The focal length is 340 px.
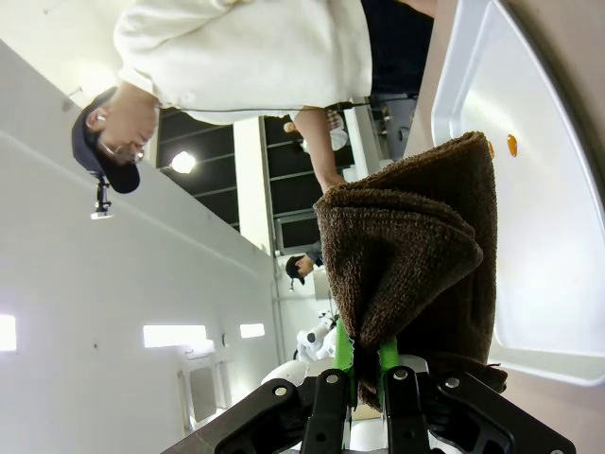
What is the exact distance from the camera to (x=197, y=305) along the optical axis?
3.25 meters

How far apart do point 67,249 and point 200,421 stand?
1.97m

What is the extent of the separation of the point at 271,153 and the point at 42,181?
5365mm

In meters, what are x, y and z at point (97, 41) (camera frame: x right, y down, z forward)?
(-2.130, -2.093, 2.824)

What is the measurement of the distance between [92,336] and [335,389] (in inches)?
86.19

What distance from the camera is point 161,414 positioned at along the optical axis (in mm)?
2242

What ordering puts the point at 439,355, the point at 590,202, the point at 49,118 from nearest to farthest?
the point at 439,355 < the point at 590,202 < the point at 49,118

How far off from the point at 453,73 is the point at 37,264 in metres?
1.97

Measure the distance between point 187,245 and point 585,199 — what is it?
338.3 cm

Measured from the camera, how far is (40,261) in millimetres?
1506

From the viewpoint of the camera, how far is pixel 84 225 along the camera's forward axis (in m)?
1.92

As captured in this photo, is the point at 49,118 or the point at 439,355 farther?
the point at 49,118

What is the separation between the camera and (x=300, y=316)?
6.00 meters

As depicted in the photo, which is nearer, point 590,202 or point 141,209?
point 590,202

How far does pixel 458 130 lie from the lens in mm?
428

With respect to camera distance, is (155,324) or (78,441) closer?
(78,441)

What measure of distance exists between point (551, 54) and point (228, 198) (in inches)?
251.29

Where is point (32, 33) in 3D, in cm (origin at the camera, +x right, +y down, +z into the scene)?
(-252.0, -193.8, 213.0)

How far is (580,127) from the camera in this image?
17.5 cm

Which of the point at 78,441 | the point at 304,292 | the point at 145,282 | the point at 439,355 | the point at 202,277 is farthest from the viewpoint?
the point at 304,292

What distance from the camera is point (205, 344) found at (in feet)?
10.55

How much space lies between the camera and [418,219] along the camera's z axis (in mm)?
107

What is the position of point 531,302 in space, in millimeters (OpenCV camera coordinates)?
(238, 66, 291)
